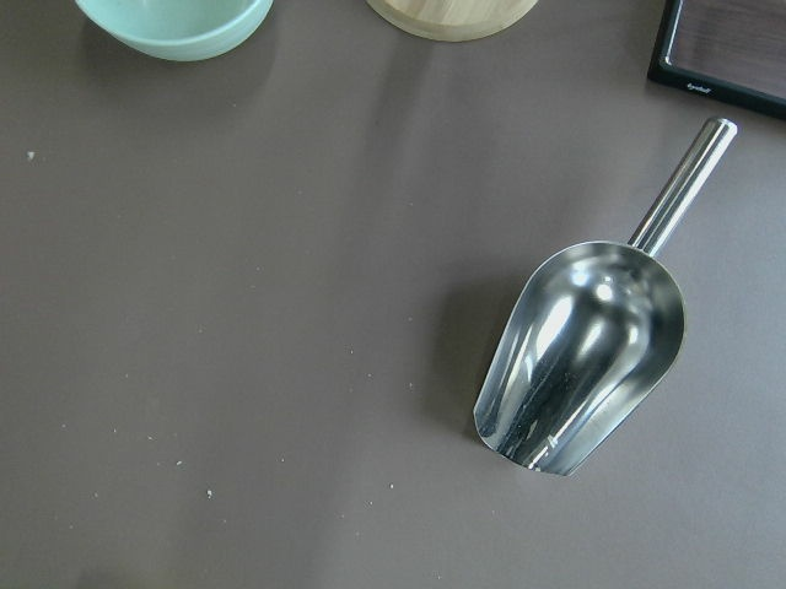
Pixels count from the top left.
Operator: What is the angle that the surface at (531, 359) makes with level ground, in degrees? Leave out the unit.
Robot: 19
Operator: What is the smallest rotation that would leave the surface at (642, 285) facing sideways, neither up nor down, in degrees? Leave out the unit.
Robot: 36
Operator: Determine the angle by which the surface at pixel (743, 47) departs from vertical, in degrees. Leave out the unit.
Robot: 90
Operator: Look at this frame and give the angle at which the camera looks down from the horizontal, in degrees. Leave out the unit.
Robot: 82
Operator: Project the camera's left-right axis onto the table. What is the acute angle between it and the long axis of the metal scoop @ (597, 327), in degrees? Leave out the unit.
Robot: 64
